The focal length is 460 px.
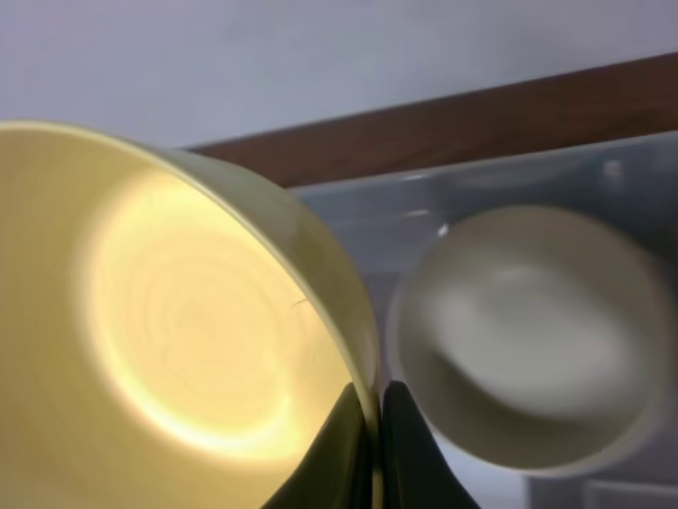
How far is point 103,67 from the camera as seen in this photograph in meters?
0.541

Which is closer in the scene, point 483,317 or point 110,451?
point 110,451

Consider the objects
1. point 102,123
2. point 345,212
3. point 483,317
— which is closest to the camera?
point 483,317

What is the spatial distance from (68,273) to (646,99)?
1.568 ft

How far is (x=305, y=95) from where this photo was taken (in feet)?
1.756

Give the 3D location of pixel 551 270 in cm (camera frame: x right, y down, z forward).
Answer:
(13.6, 1.0, 28.3)

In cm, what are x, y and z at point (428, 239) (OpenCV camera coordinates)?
(7.0, -1.2, 35.4)

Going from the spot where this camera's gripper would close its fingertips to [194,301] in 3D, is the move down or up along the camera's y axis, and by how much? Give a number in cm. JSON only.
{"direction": "up", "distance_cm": 2.0}

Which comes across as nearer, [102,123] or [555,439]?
[555,439]

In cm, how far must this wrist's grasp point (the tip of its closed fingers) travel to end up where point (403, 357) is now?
21.1

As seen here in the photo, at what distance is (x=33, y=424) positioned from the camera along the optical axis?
0.140m

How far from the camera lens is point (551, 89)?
1.489 ft

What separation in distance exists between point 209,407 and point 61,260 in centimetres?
6.4

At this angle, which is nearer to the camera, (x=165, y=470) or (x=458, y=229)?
(x=165, y=470)

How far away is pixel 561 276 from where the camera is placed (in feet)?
0.918

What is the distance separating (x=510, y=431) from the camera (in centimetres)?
28.6

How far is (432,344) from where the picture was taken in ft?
1.017

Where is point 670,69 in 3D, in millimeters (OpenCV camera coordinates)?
(314, -175, 408)

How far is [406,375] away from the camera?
0.296 metres

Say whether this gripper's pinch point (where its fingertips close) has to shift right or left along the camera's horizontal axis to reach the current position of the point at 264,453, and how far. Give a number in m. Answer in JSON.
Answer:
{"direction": "left", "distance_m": 0.029}

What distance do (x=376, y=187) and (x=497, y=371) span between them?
150 millimetres

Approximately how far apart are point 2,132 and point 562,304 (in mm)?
281

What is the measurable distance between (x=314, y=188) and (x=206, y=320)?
0.216 meters

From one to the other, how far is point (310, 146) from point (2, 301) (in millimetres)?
459

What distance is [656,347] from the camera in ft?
0.791

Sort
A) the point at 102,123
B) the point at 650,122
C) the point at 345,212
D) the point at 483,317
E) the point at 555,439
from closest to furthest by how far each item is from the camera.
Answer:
the point at 555,439, the point at 483,317, the point at 345,212, the point at 650,122, the point at 102,123

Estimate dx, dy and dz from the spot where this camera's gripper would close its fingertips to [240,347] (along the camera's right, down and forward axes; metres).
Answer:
(-0.036, -0.006, 0.047)
